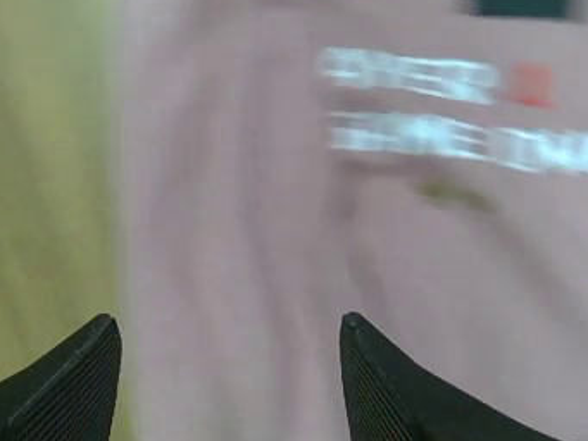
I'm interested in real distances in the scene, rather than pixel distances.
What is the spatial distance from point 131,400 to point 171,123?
0.105m

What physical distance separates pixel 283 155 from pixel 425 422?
0.154 meters

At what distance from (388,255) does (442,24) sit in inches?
2.99

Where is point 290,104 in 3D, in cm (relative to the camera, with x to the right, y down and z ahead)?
(-0.1, -3.9, 23.0)

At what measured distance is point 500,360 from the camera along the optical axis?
8.87 inches

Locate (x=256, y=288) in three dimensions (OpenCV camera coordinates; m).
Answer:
(-0.014, 0.024, 0.238)

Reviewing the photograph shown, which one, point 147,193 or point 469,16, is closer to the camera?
point 469,16

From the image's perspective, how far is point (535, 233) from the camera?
8.63 inches

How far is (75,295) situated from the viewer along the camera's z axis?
0.821 ft

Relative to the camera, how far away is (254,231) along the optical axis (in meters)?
0.236

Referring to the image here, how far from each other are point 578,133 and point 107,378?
0.160m

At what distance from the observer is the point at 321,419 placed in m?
0.238

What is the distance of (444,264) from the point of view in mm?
226

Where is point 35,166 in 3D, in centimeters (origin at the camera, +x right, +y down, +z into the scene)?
(-9.7, -2.0, 24.9)

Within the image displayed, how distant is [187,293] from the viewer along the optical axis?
24.3 centimetres

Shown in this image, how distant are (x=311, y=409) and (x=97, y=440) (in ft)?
0.406

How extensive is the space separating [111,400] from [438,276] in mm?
125

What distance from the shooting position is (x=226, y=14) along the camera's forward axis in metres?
0.230

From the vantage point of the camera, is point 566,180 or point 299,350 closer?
point 566,180

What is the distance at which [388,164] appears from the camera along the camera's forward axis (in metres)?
0.226
